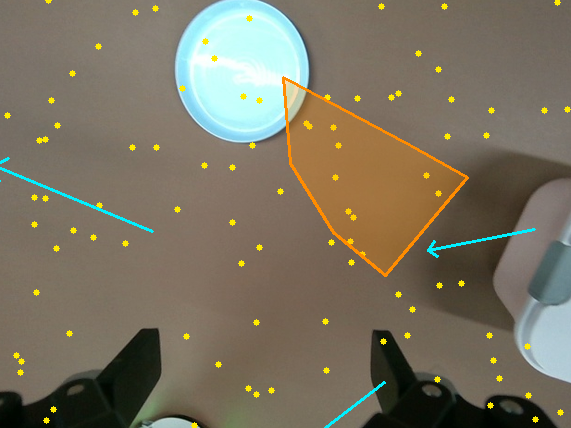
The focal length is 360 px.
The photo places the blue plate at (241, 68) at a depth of 50.0 cm.
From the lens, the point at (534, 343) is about 38.8 cm away.
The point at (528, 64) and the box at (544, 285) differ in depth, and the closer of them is the box at (544, 285).
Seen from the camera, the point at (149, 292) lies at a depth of 62.1 cm.
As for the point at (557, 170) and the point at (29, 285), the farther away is the point at (29, 285).
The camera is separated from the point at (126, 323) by 64.5 cm.
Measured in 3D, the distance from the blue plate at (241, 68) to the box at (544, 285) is 45.3 cm.
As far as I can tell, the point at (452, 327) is 56.4 cm from the camera.
